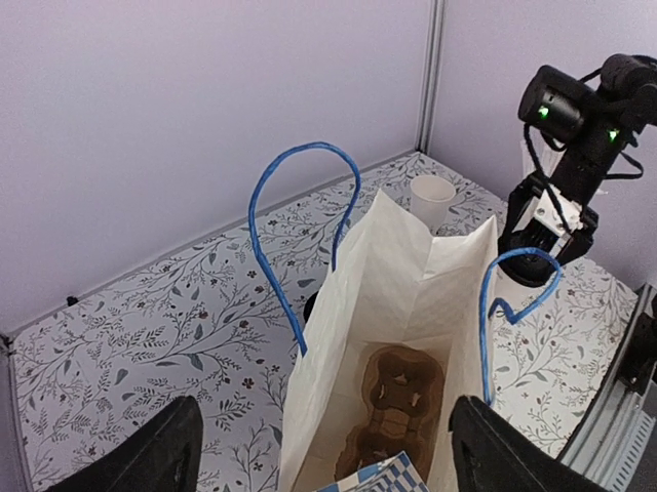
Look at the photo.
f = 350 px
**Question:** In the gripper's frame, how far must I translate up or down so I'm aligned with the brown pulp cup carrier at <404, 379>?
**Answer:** down: 10.5 in

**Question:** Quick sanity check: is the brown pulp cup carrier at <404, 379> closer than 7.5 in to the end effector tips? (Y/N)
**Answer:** N

